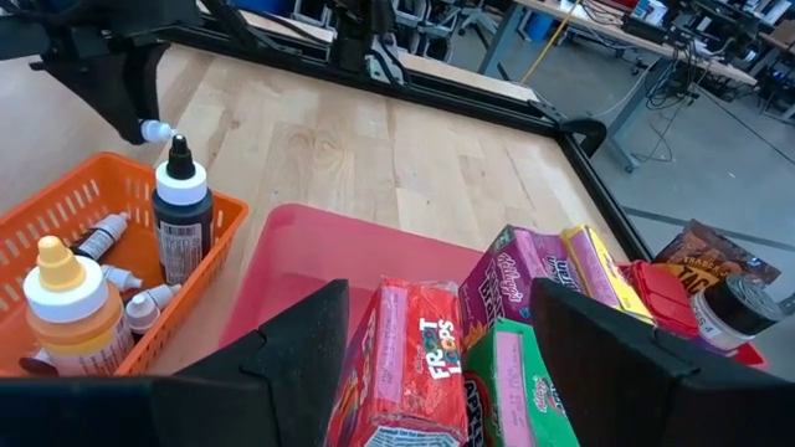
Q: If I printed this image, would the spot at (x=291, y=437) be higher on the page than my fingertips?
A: No.
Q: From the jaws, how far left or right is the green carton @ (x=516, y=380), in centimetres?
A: Roughly 4.2 centimetres to the right.
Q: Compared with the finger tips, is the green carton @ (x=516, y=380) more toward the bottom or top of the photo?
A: The green carton @ (x=516, y=380) is closer to the bottom edge than the finger tips.
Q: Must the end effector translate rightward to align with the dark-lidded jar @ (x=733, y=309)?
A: yes
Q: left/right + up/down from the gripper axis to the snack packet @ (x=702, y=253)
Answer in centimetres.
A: The gripper should go 25.5 centimetres to the right and 9.1 centimetres down.
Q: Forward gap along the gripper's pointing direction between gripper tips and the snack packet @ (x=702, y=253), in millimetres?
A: Something like 223 millimetres.
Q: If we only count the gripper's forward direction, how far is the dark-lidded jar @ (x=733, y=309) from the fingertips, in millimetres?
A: About 167 millimetres, forward only.
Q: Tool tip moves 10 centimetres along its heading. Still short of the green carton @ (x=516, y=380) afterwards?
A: no
